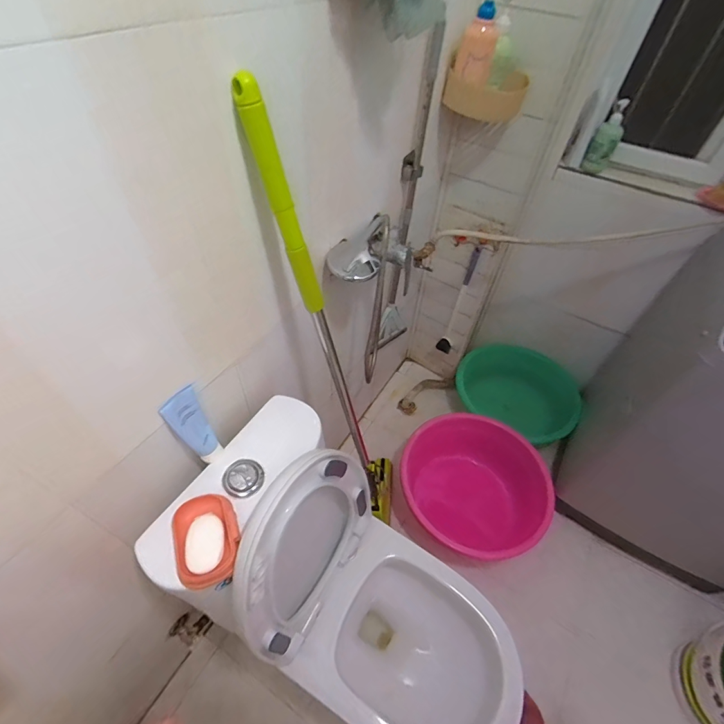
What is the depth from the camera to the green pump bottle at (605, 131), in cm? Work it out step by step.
Edge pixels: (629, 98), (587, 173)
Actual span across the line of sight ~ 24.9 cm
Apparent span = sqrt((629 - 587)**2 + (173 - 98)**2) = 86 px
Focal length ~ 380 px
Depth = focal length * actual span / apparent span = 380 * 24.9 / 86 = 110.0 cm
